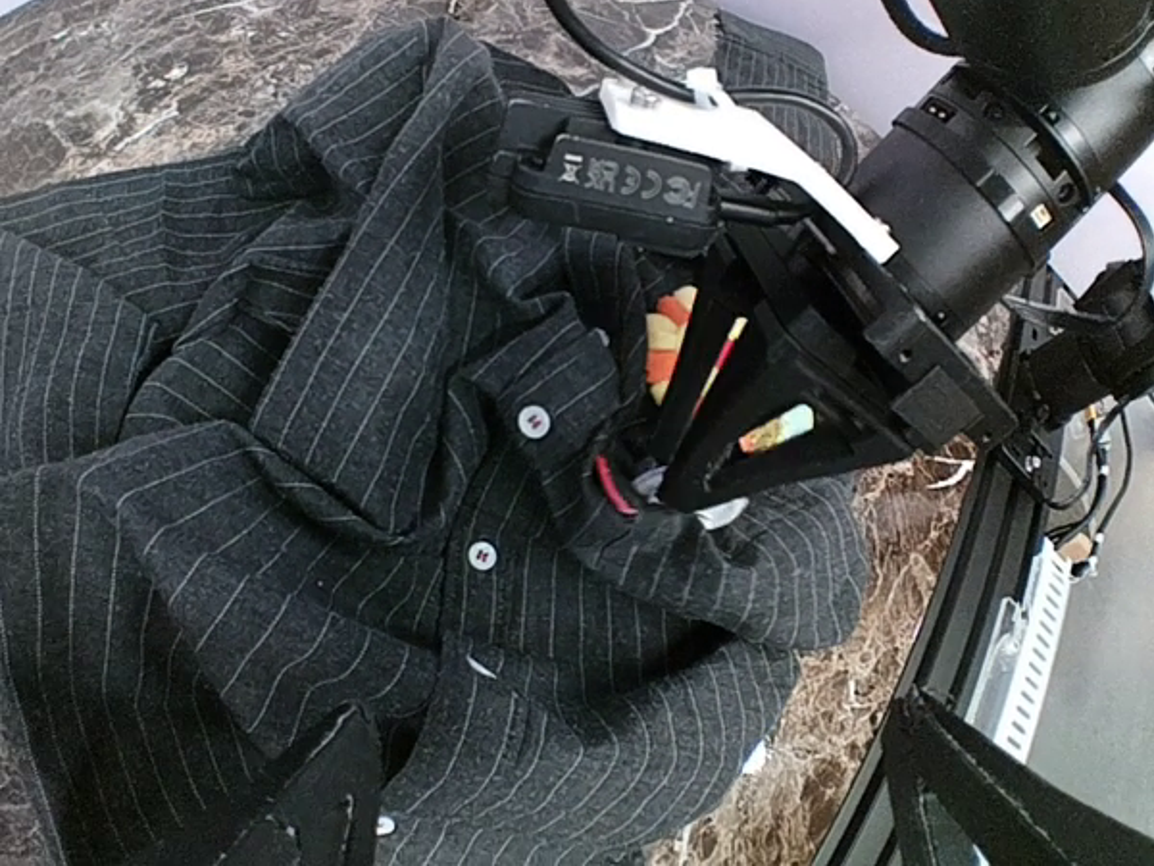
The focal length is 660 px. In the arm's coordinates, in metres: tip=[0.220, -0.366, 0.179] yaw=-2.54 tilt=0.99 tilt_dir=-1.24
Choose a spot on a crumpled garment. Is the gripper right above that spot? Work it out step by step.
Crumpled garment: pixel (289, 443)
Where the gripper would land: (503, 746)
Offset right in the picture ≈ -0.073 m
Offset up in the picture ≈ 0.089 m
Picture right, in the arm's axes = (cos(yaw), sin(yaw)) = (cos(-2.54), sin(-2.54)) = (-0.824, -0.566)
Picture up, in the arm's axes = (-sin(yaw), cos(yaw)) = (0.566, -0.824)
Move = offset right × picture right + offset up × picture up = -0.073 × (-0.824, -0.566) + 0.089 × (0.566, -0.824) = (0.111, -0.032) m
New position = tip + move = (0.220, -0.366) + (0.111, -0.032) = (0.331, -0.398) m
Length of the move = √(0.111² + (-0.032)²) = 0.116 m
Lined up (within 0.02 m)? 0.116 ≥ 0.02, so no
